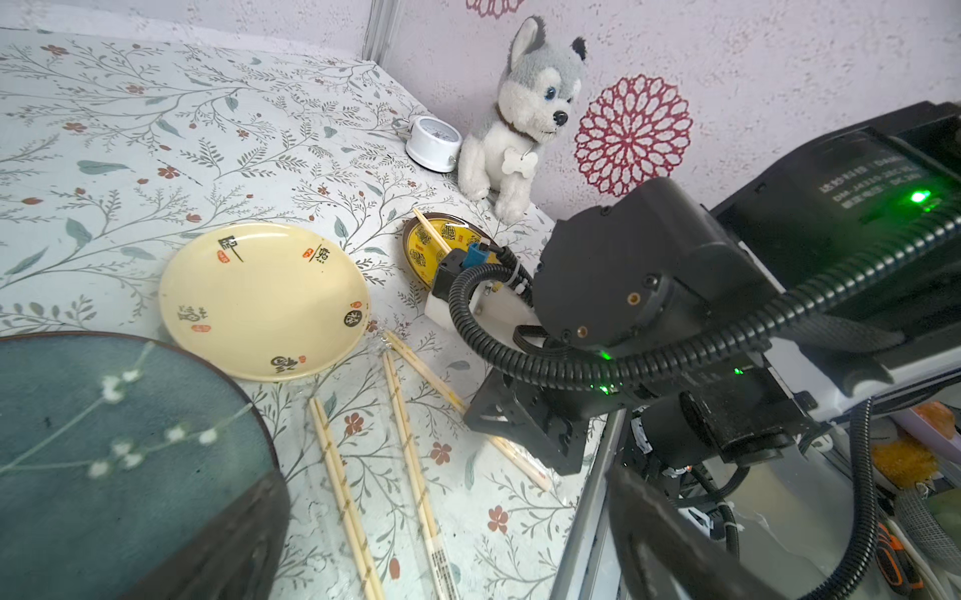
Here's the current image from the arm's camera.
Operator: Would the right arm have the shorter reach to the dark teal plate at (128, 459), if arms stood at the photo's left and right edges?
Robot: No.
Operator: Want the yellow plate at (265, 298) closer to the image centre? Push it from which side, left or right?
Robot: Left.
